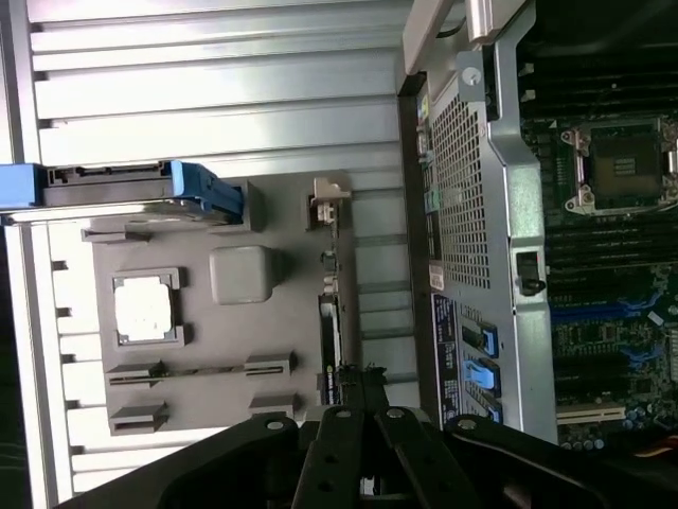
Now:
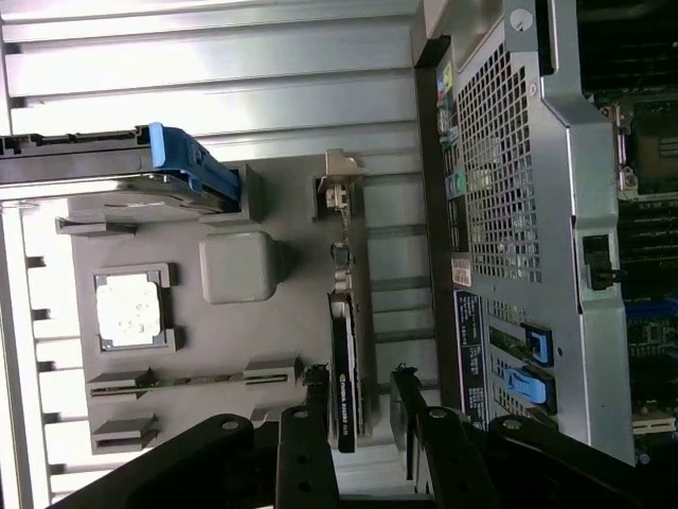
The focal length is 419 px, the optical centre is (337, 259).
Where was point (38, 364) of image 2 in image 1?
[62, 356]
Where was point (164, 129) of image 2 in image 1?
[183, 165]
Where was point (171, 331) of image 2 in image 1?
[180, 328]
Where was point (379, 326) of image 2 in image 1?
[366, 324]
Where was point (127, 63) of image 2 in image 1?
[143, 88]
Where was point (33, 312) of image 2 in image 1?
[57, 310]
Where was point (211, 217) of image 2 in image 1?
[217, 228]
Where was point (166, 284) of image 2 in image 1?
[177, 286]
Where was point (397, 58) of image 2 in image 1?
[383, 86]
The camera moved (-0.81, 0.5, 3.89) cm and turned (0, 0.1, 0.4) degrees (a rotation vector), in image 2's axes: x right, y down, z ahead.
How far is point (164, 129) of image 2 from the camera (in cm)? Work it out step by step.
Same point in image 1: (183, 165)
Lens distortion: small
With the camera's turn undone = (183, 165) rotated by (0, -0.1, -0.4) degrees = (182, 166)
Shift in y = 166 − 129 = 37 px
Pixels from centre = 166 − 259 = -93 px
Depth = (focal length × move down − pixels from centre × move ahead) ÷ shift = (419 × 0.5 − (-93) × 3.89) ÷ 37 = (209.5 − (-361.77)) ÷ 37 = 571.27 ÷ 37 = 15.4 cm
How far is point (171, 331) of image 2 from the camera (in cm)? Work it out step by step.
Same point in image 1: (180, 328)
Lens distortion: small
With the camera's turn undone = (180, 328) rotated by (0, -0.1, -0.4) degrees = (180, 329)
Shift in x = 180 − 171 = 9 px, too small to triangulate
Depth by eye ≈ 29.8 cm
